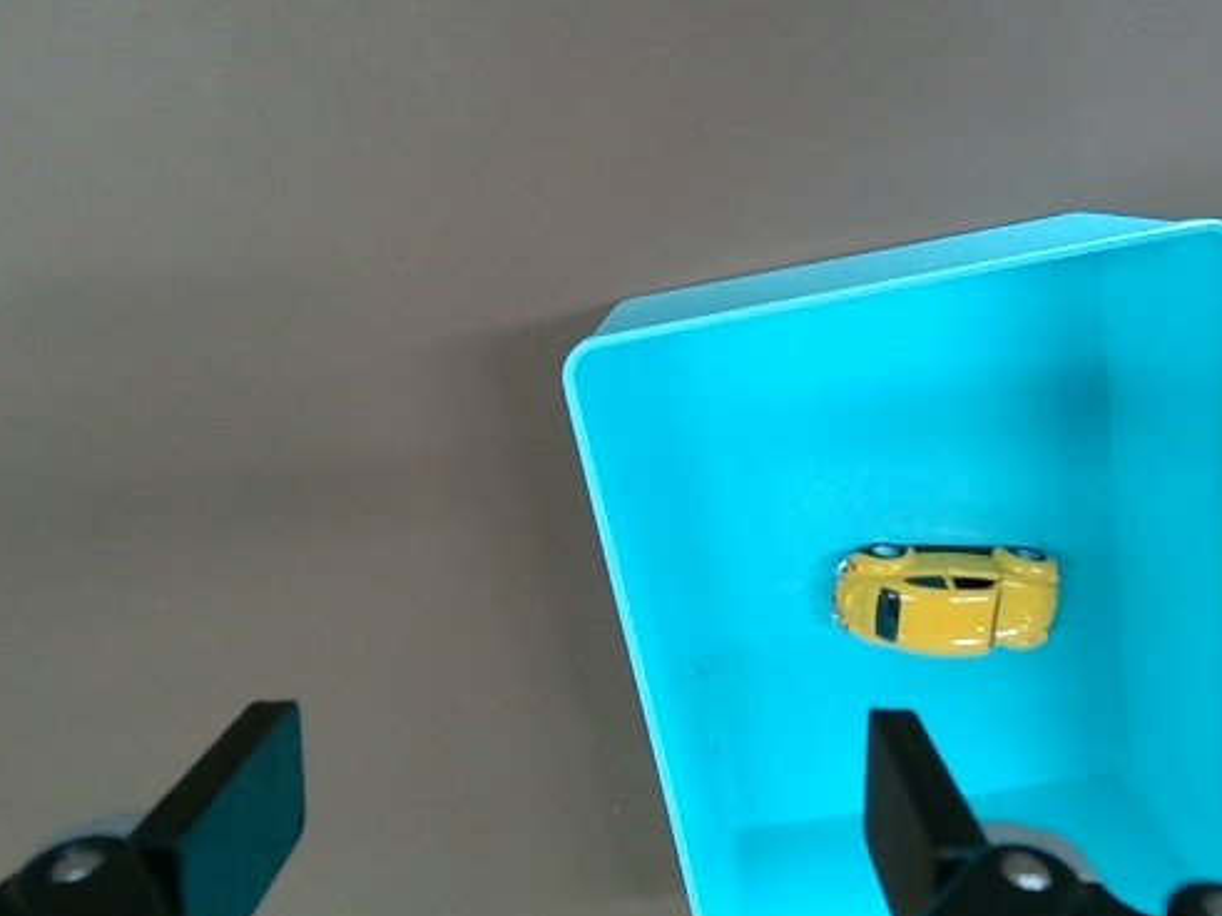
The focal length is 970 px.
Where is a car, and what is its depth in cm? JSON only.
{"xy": [946, 596], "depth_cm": 44.2}
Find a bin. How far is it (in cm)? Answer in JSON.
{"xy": [628, 528], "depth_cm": 39.4}
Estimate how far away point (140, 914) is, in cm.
9.8
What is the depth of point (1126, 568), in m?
0.461
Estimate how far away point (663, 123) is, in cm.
41.2
